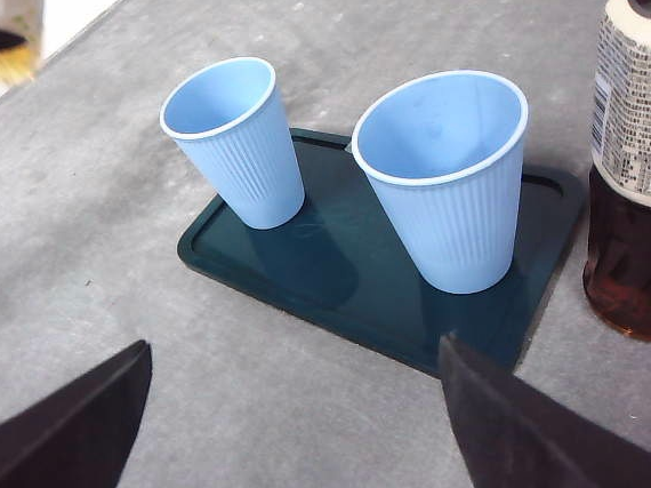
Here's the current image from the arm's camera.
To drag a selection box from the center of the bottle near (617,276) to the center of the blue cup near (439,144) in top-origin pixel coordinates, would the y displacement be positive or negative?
negative

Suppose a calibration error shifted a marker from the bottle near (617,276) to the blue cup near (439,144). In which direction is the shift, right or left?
left

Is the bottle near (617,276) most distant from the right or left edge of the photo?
left

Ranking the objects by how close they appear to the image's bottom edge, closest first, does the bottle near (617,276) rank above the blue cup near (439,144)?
yes

